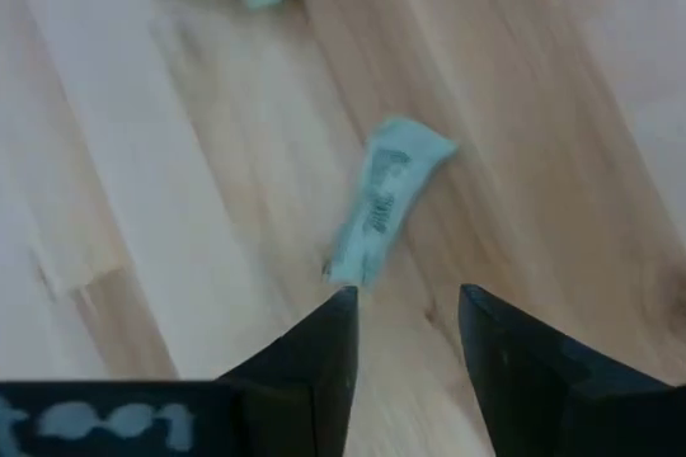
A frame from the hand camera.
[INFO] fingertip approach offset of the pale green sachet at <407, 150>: 3.8 centimetres.
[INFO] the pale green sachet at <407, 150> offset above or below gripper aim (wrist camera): Up: 3.5 centimetres.
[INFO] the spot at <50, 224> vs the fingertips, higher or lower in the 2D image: Higher.
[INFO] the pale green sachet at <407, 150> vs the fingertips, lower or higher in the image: Higher.
